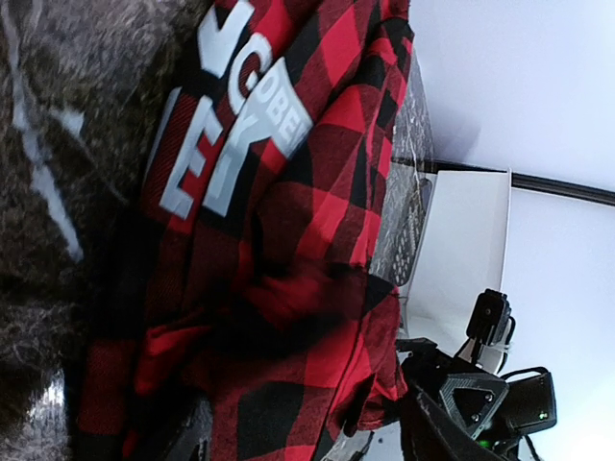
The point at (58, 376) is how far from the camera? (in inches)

around 3.1in

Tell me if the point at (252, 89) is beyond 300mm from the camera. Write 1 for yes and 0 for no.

0

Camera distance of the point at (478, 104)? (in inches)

around 21.1in

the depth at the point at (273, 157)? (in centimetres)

around 15.0cm

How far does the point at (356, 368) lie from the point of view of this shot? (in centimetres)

around 16.5cm

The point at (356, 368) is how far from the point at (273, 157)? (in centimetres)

around 11.6cm

